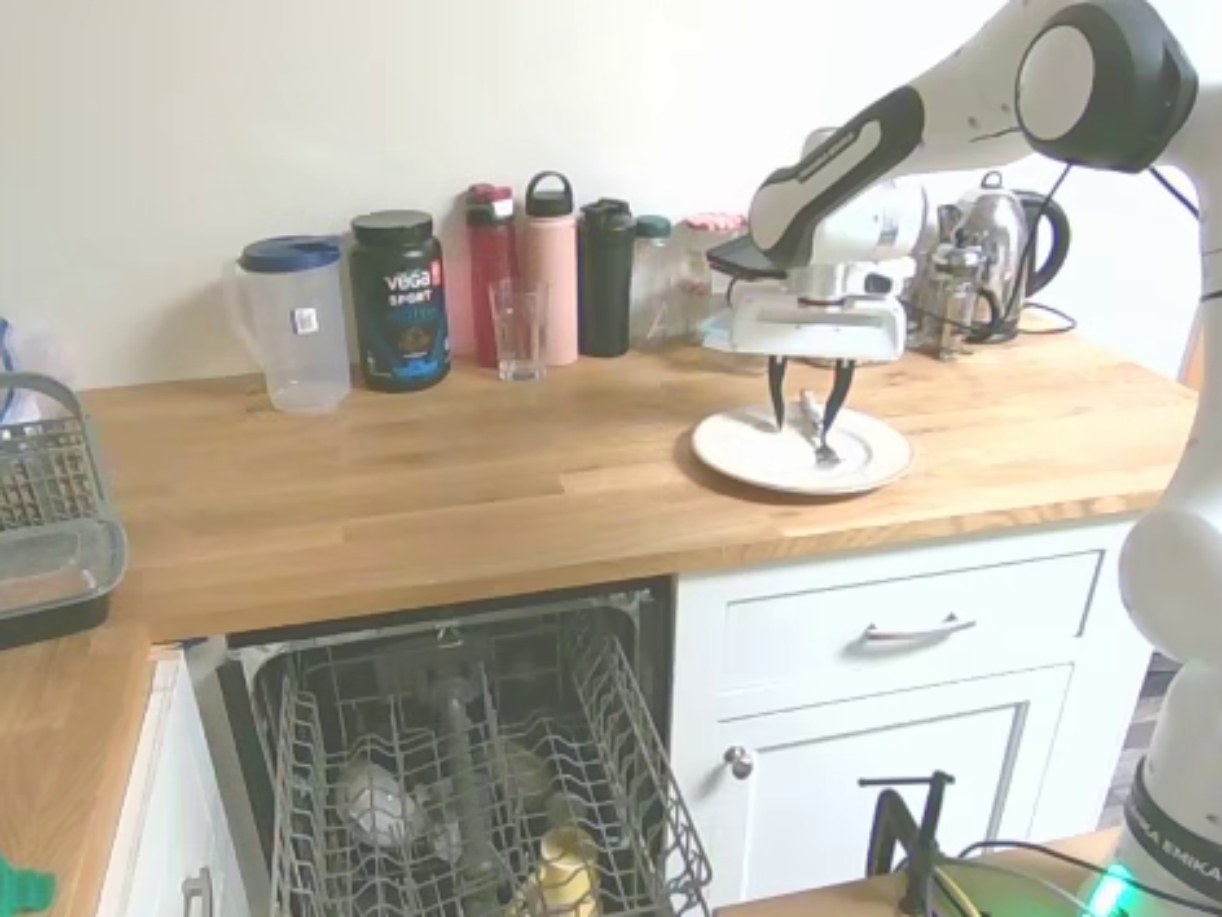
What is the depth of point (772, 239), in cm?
102.1
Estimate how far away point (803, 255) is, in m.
1.021
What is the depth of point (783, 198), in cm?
100.0
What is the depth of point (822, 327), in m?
1.186
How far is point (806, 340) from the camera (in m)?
1.195
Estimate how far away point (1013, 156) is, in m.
0.844
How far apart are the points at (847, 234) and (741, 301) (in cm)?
19.0
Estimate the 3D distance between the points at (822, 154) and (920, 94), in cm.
11.1
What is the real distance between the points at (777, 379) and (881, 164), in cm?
37.5
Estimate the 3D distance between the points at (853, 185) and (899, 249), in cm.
15.9
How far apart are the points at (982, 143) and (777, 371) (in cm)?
42.1
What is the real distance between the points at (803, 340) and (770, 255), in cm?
18.9
